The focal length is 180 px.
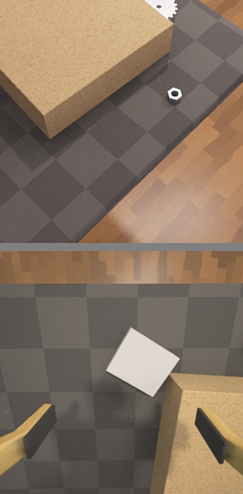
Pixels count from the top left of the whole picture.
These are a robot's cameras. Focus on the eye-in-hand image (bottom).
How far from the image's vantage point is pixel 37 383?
0.22m

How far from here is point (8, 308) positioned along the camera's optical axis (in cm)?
20.0

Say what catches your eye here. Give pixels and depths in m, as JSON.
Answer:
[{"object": "block", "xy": [142, 362], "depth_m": 0.189}]

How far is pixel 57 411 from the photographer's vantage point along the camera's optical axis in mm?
233

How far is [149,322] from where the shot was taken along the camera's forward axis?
0.20 m

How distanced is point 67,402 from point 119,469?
0.13m

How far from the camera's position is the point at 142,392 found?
225 millimetres

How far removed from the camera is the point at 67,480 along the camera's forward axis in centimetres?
26.5

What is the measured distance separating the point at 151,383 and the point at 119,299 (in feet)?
0.31

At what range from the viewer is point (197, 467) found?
0.18 meters

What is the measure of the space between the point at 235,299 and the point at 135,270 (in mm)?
733

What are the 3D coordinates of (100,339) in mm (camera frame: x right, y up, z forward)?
(-23, 37, 208)

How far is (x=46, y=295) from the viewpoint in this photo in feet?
0.64

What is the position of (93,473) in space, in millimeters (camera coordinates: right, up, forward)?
(-42, -150, 261)
